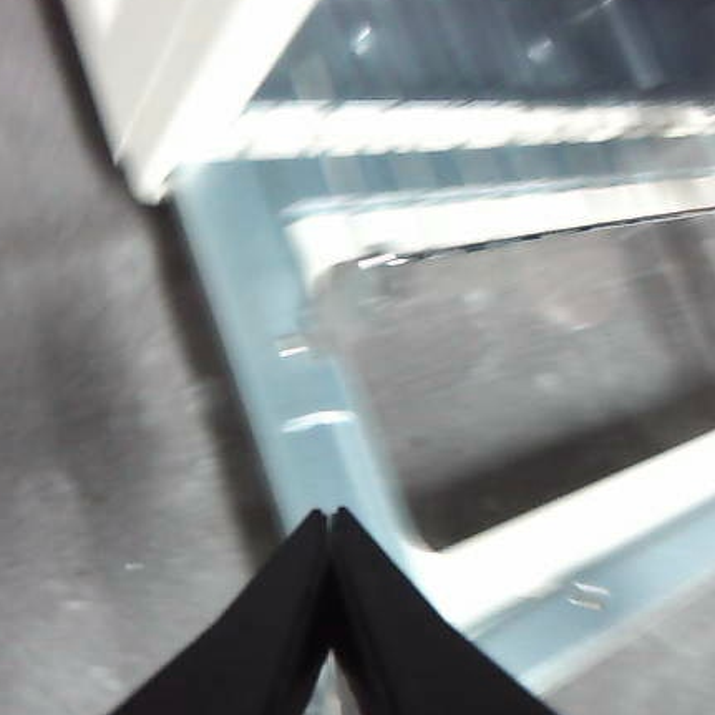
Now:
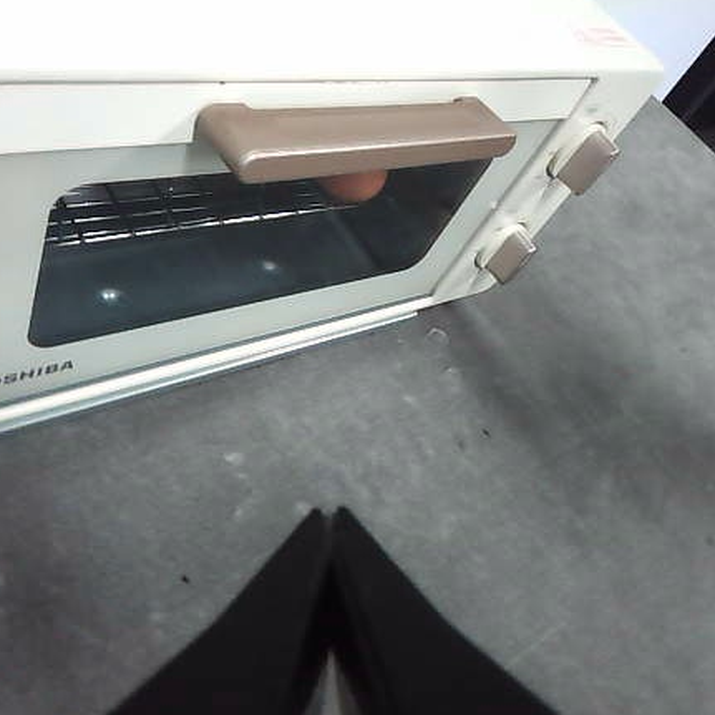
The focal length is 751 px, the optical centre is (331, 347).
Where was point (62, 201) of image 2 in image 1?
out of view
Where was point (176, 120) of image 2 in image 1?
out of view
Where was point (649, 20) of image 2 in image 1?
out of view
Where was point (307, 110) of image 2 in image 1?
out of view
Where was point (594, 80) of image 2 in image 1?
out of view
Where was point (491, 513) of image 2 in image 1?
out of view
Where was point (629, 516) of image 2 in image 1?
out of view
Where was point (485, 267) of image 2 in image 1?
out of view
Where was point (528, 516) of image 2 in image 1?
out of view
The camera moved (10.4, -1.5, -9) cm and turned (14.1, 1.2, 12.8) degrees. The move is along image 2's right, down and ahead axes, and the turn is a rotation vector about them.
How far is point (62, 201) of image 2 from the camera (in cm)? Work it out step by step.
In image 1: out of view, so can't triangulate
Depth ≈ 24.6 cm
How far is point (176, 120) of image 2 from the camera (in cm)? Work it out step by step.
In image 1: out of view, so can't triangulate
Depth ≈ 23.8 cm
